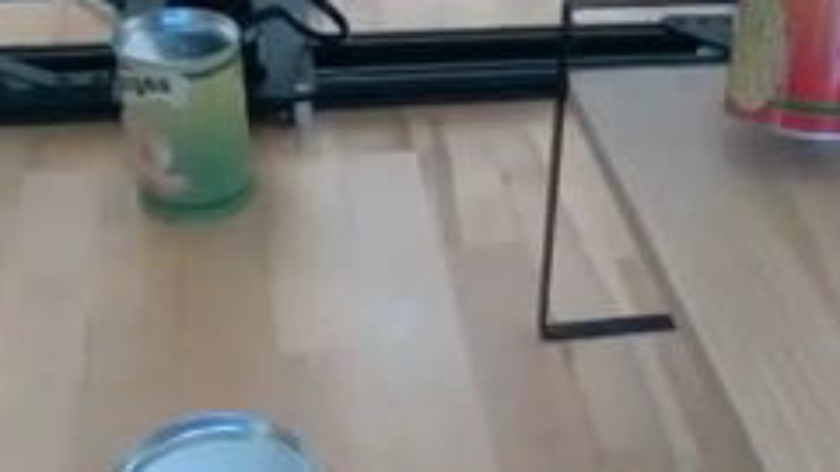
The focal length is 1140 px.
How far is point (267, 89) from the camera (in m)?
0.728
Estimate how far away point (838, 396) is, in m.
0.343
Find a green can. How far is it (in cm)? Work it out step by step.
Pixel: (183, 92)
Endpoints: (173, 8), (195, 220)
Size in the image = √((195 − 173)² + (220 − 8)²) = 213 px
Actual size ≈ 11.6 cm
Distance from the camera = focal length × actual size ÷ size in the image = 1140 × 11.6 ÷ 213 = 62.1 cm
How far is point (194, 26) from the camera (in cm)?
61.5
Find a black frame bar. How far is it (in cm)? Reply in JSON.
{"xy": [617, 326], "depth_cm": 59.8}
